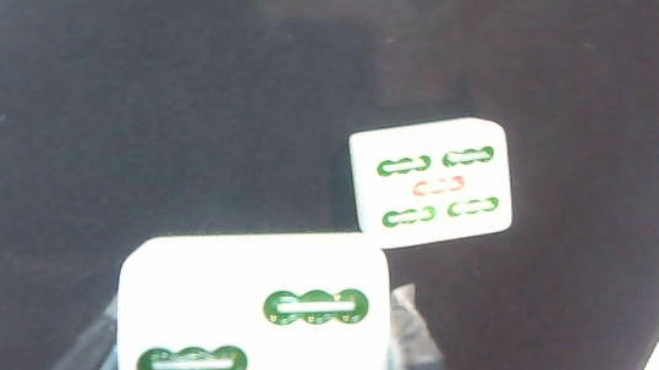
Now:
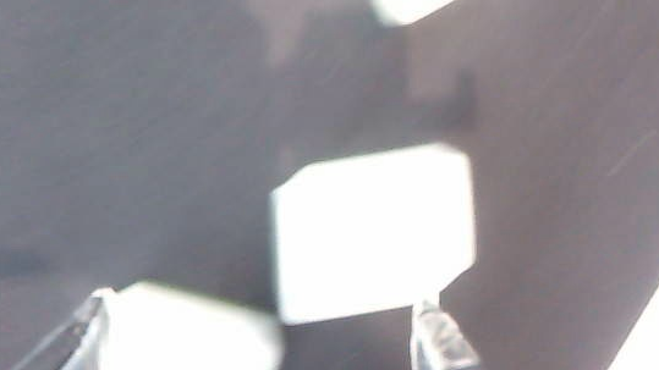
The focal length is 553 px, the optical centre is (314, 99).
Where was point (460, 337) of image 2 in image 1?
on the gripper
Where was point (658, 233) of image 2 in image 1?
out of view
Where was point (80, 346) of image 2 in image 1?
on the gripper
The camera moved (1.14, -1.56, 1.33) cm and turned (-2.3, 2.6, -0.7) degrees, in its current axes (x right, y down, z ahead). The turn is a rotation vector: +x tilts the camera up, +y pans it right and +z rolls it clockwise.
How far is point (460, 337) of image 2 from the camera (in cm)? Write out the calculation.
In image 1: it moves with the camera, so can't triangulate
Depth ≈ 8.3 cm
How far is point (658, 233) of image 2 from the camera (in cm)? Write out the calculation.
In image 1: out of view, so can't triangulate
Depth ≈ 19.6 cm
